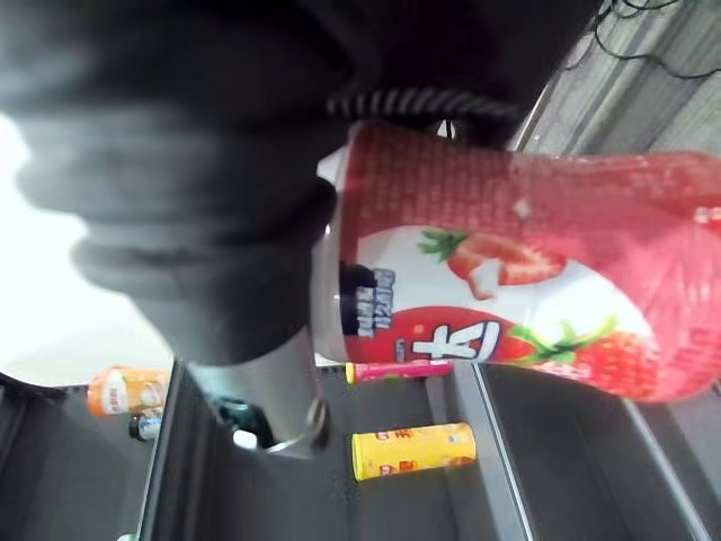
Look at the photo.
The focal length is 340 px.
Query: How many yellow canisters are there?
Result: There is one yellow canister.
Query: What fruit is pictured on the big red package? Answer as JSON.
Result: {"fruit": "strawberry"}
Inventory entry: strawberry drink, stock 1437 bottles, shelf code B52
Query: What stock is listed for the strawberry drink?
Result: 1437 bottles
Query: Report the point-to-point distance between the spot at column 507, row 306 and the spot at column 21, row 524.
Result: roughly 0.952 meters
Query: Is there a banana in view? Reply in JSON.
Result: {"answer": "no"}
